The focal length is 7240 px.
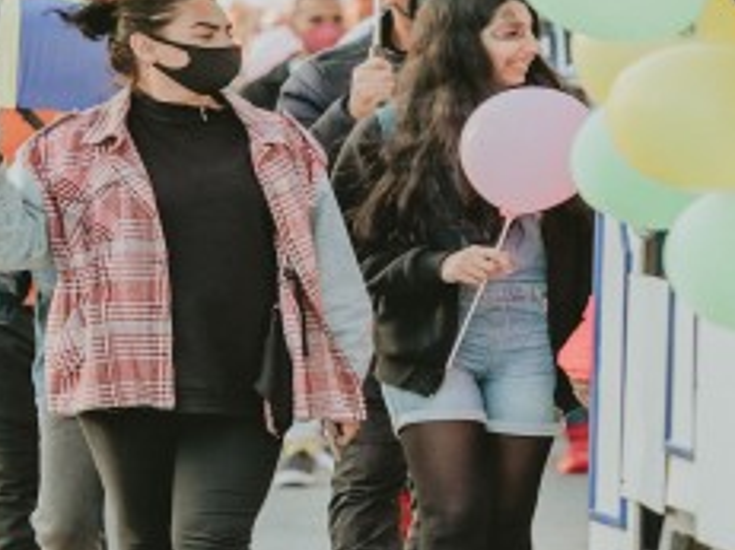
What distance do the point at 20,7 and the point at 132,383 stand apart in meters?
2.70

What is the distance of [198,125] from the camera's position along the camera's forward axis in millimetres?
14959

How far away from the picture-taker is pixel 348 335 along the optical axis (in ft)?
48.6

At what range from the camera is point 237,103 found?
49.4 feet

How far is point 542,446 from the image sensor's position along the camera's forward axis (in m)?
15.8

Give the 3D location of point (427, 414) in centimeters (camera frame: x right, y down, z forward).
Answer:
(13, 30, 1565)

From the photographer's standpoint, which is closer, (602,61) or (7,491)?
(602,61)

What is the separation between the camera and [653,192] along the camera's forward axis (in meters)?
13.2

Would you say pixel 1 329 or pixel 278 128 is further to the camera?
pixel 1 329

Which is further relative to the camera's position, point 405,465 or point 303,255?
point 405,465

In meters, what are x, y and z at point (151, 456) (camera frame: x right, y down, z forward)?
(-0.45, 0.37, 14.96)

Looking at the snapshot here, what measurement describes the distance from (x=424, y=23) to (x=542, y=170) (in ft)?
3.20

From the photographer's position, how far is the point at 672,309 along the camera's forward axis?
13765mm

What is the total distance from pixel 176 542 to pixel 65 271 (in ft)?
1.97

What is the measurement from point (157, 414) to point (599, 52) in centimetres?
149

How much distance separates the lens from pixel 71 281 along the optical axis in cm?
1482

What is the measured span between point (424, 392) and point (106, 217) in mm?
1212

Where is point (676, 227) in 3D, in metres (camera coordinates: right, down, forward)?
(0.53, -0.08, 12.41)

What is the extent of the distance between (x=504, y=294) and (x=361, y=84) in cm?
97

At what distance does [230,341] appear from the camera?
1471 centimetres

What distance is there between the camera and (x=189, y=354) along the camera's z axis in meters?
14.6
